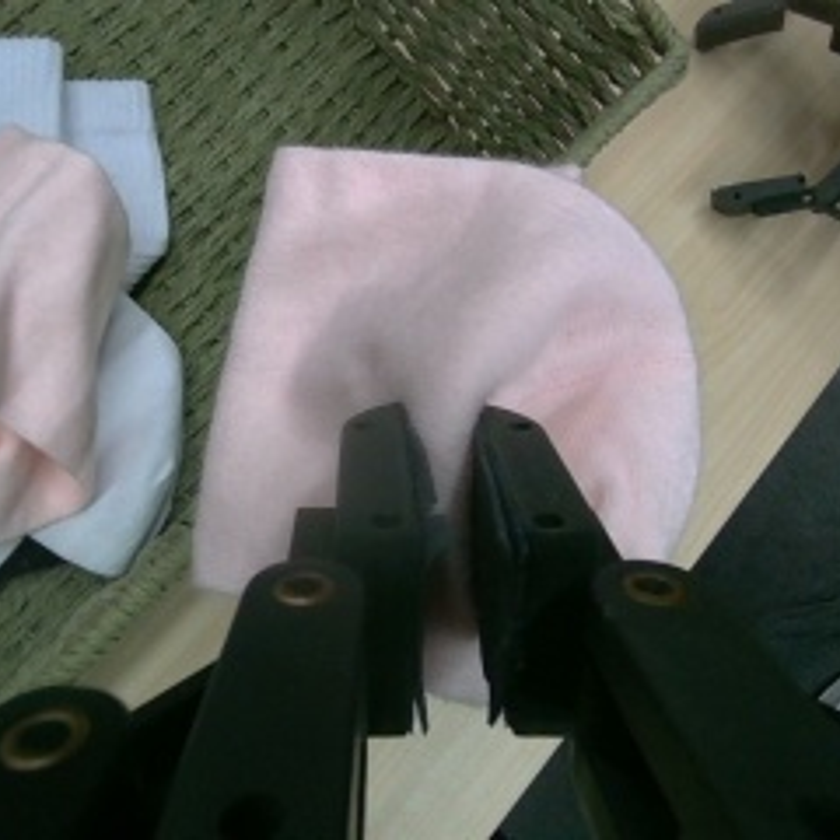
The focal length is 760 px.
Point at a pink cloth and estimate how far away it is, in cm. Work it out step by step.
Pixel: (453, 292)
Opposite edges: (225, 366), (693, 399)
Apparent span = √((693 − 225)² + (399 − 366)²) = 469 px
Real span ≈ 8.0 cm
Distance = focal length × real span / apparent span = 760 × 8.0 / 469 = 13.0 cm
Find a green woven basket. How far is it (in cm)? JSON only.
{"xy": [463, 78], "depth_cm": 29.8}
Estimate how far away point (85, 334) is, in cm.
22.6
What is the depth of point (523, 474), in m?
0.088
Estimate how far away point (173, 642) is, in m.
0.279
